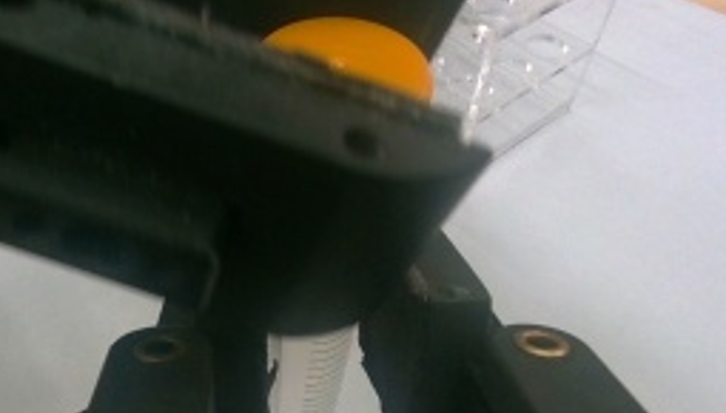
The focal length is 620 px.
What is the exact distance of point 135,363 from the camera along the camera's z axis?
0.08 metres

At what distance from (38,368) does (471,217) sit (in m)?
0.17

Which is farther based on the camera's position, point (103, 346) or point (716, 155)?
point (716, 155)

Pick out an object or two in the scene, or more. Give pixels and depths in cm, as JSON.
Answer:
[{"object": "ribbed tube wall", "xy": [311, 394], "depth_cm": 12.0}]

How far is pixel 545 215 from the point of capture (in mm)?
263

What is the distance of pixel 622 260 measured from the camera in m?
0.25

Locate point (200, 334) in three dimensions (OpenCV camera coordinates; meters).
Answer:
(-0.023, 0.018, 0.085)

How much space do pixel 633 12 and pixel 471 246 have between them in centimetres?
20.1

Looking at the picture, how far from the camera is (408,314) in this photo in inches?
3.70

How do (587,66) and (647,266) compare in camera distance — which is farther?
(587,66)

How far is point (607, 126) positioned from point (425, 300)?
9.54 inches

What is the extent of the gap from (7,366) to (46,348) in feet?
0.05

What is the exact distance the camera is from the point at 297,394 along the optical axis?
0.12 meters

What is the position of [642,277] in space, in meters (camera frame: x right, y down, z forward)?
(0.102, 0.027, 0.245)

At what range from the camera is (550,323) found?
227 millimetres

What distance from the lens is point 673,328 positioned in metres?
0.23

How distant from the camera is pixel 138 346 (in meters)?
0.08

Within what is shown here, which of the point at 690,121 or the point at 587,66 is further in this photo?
the point at 587,66
